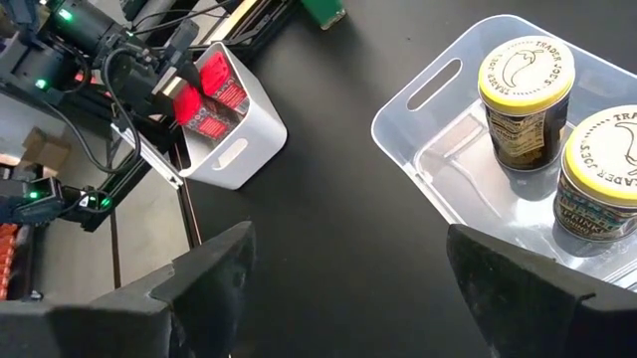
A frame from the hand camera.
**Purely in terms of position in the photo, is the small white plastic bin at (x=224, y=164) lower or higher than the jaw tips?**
higher

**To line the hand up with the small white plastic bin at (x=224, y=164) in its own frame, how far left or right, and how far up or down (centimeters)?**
left by 13.5 cm and down by 6.8 cm

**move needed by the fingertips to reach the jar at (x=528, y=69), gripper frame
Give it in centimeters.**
right by 10.9 cm, up by 5.1 cm and forward by 10.2 cm

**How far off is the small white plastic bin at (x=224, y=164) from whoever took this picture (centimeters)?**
about 40.9 cm

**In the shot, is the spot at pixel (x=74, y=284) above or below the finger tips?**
below

